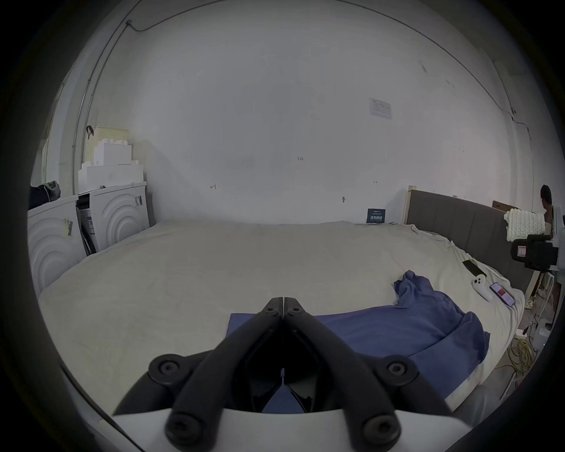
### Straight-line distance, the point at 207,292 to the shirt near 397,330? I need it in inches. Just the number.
19.9

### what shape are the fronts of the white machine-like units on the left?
square with a round centre

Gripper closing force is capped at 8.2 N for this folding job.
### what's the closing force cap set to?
8.2 N

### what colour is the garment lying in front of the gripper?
It's dark blue.

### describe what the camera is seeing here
A wide fisheye view over a black gripper shows a dark blue garment on a large cream-covered surface, with a white wall behind and white units on the left.

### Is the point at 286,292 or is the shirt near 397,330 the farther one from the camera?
point at 286,292

